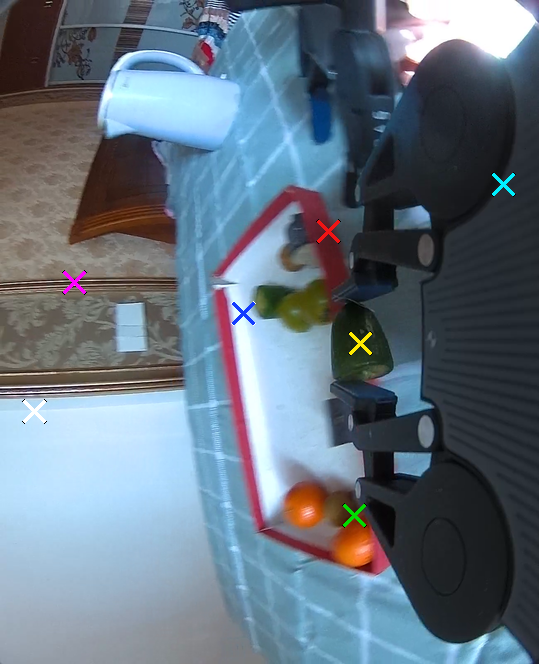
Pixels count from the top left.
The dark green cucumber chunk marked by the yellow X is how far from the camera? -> Approximately 5.1 inches
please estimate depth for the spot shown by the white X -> Approximately 28.1 inches
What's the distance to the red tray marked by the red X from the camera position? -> Approximately 9.1 inches
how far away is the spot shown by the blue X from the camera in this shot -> Approximately 15.0 inches
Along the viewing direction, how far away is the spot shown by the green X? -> Approximately 7.5 inches
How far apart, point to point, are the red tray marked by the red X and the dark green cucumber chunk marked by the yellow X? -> Approximately 5.4 inches
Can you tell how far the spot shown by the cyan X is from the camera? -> Approximately 1.4 inches
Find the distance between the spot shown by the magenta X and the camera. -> Approximately 34.8 inches
